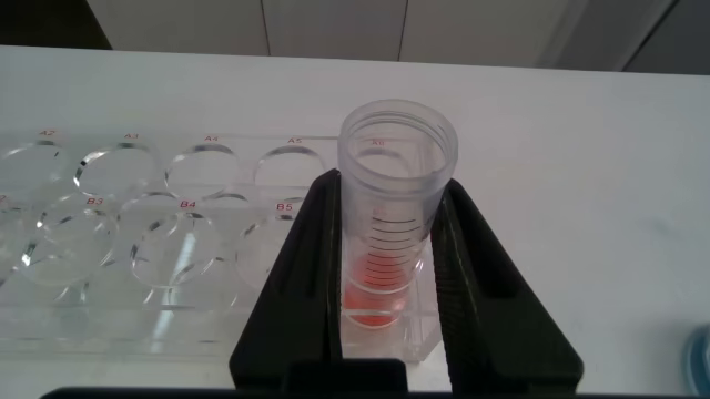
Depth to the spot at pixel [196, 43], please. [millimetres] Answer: approx. 992 mm
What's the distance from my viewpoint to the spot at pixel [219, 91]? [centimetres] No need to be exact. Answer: approx. 27 cm
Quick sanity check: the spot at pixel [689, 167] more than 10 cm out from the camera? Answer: yes
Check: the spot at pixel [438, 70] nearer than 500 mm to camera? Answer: yes
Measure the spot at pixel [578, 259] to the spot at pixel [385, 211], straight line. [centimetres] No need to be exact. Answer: approx. 15 cm
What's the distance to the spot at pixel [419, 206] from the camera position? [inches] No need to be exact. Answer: approx. 4 in
